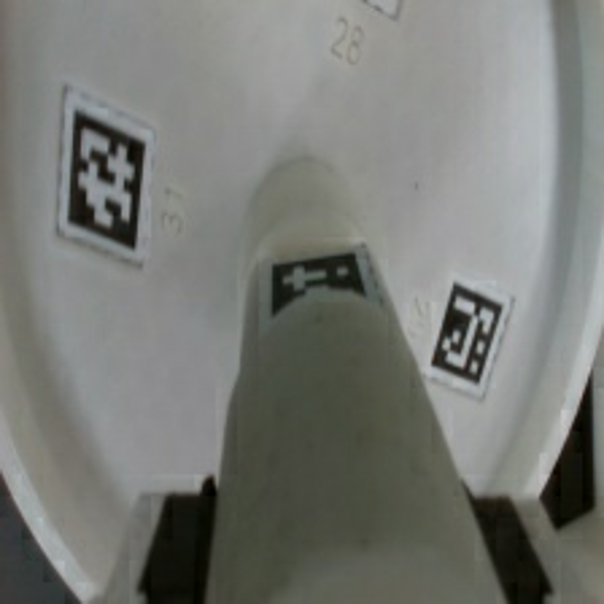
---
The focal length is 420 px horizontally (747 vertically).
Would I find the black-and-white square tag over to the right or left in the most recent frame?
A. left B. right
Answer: A. left
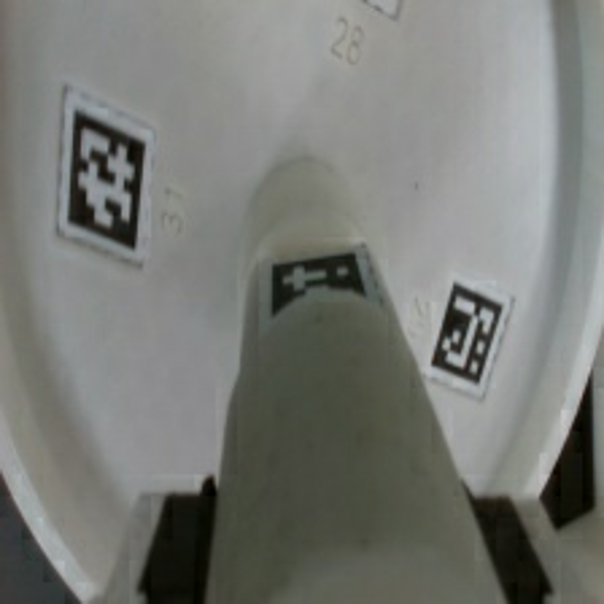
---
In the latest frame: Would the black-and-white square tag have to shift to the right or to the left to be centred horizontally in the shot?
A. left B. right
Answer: B. right
